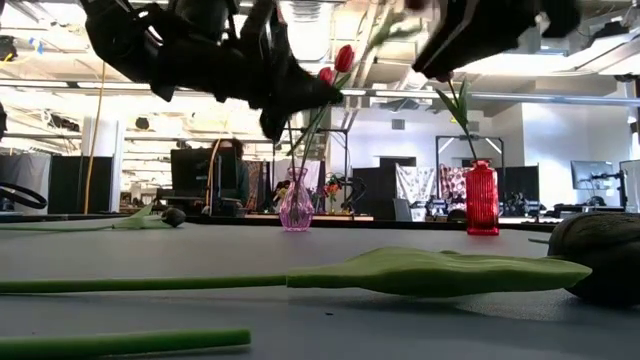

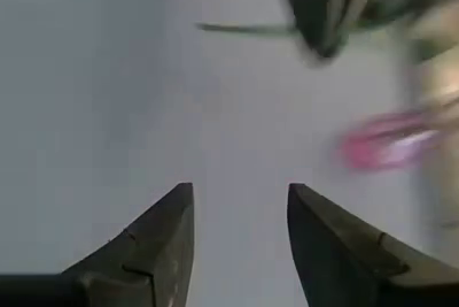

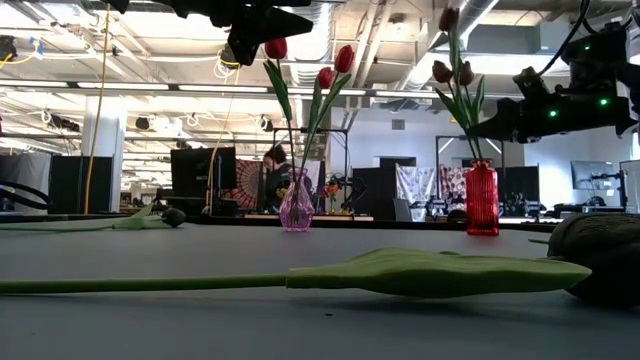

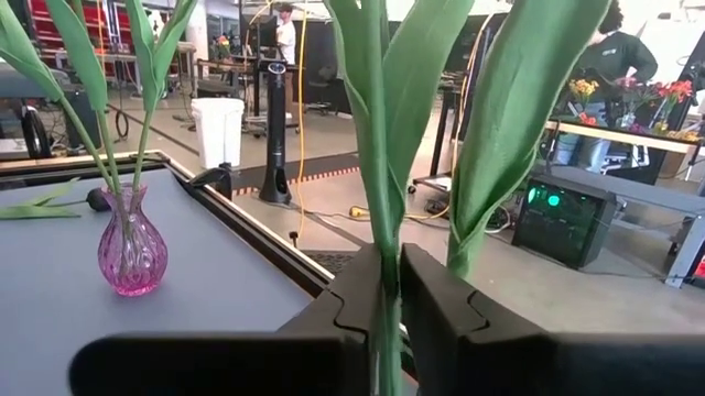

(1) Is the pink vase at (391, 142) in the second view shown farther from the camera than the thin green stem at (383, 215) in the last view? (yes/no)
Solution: Yes
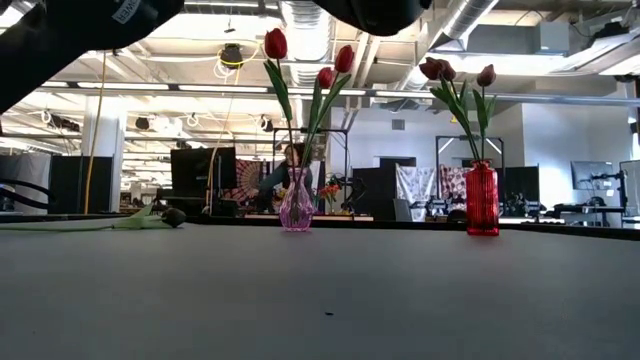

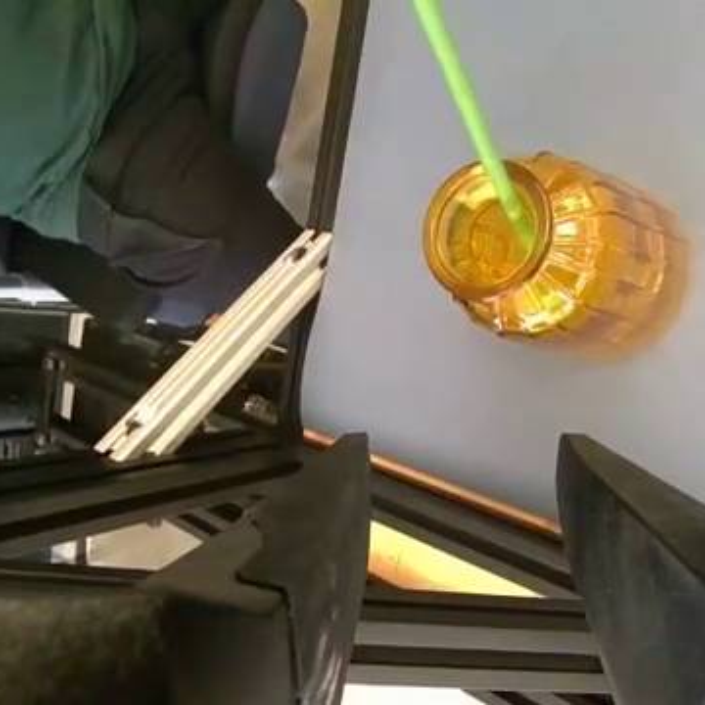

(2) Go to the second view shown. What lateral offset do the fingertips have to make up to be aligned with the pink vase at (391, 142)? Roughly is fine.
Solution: 170 millimetres right
